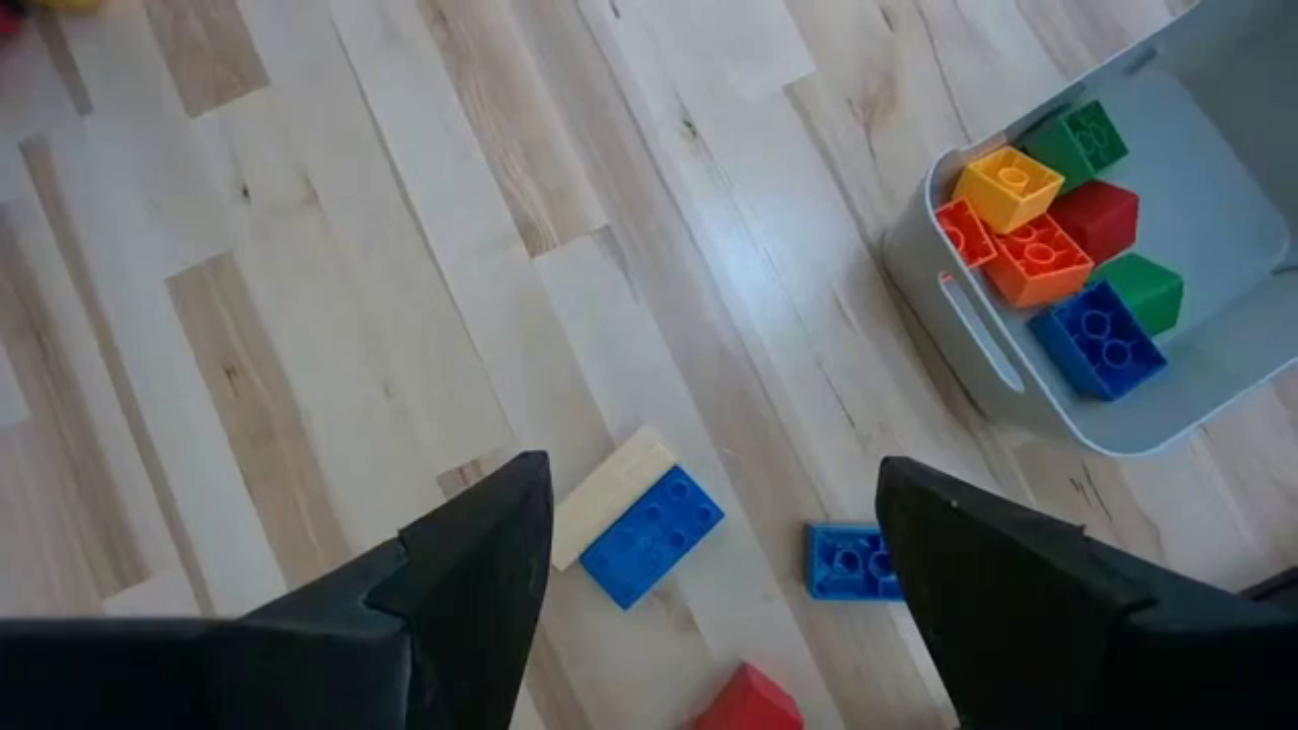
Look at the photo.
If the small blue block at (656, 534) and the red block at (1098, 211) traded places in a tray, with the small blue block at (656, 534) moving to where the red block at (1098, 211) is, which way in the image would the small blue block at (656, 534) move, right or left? right
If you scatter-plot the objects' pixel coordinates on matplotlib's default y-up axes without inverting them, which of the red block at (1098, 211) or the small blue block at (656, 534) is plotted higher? the small blue block
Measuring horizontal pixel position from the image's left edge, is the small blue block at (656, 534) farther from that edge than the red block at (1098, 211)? no
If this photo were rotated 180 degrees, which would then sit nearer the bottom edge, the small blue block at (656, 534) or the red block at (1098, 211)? the red block
